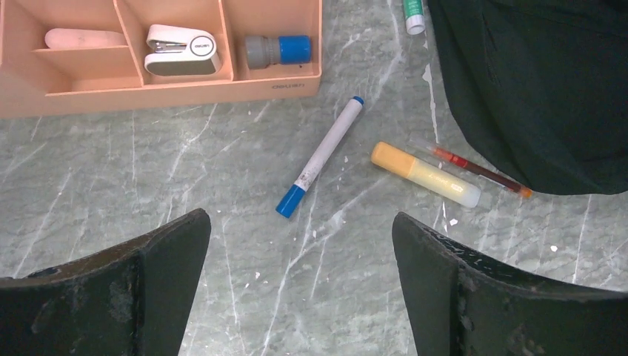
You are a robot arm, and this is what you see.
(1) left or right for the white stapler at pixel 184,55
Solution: left
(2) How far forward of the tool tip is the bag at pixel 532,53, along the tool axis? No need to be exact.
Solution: 24 cm
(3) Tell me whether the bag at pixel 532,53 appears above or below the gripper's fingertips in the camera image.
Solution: above
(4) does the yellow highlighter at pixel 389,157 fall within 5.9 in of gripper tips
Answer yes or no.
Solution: no
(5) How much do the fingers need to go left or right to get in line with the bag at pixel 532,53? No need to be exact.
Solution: right by 24 cm
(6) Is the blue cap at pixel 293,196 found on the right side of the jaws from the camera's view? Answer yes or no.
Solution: no
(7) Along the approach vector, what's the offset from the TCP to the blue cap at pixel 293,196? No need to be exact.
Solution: 10 cm
